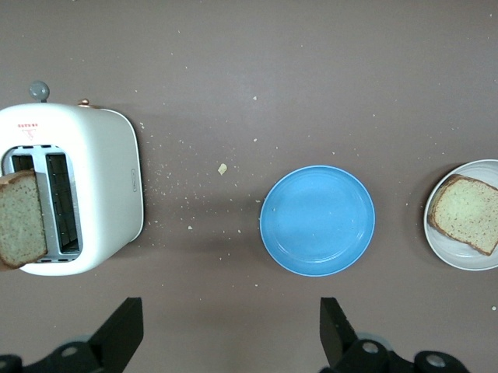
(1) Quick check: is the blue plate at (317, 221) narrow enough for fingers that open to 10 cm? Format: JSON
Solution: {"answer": false}
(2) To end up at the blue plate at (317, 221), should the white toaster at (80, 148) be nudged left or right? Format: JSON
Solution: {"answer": "right"}
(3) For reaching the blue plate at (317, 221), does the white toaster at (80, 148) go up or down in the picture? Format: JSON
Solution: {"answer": "down"}
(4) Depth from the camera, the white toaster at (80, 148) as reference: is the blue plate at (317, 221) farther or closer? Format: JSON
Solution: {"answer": "farther"}
